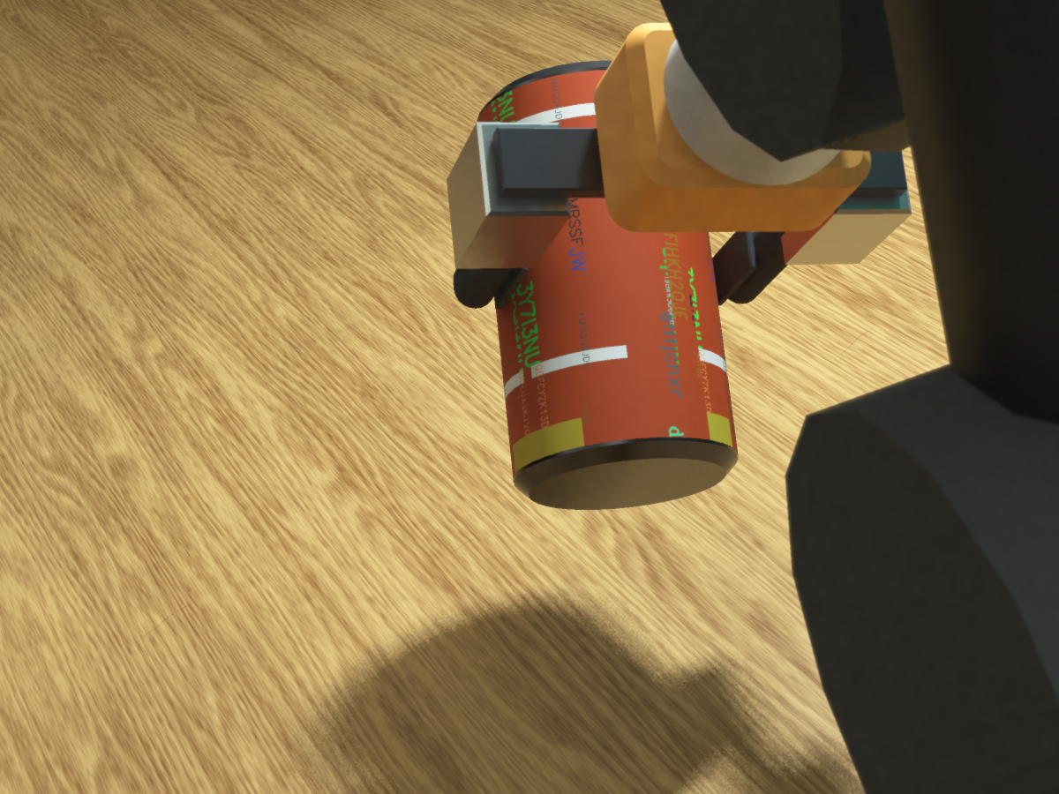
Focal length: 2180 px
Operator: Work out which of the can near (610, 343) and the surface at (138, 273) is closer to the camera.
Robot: The can near (610, 343)
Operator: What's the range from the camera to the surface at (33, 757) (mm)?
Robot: About 709 mm
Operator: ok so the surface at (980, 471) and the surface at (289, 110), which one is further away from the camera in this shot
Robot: The surface at (289, 110)
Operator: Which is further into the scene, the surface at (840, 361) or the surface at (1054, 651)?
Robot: The surface at (840, 361)
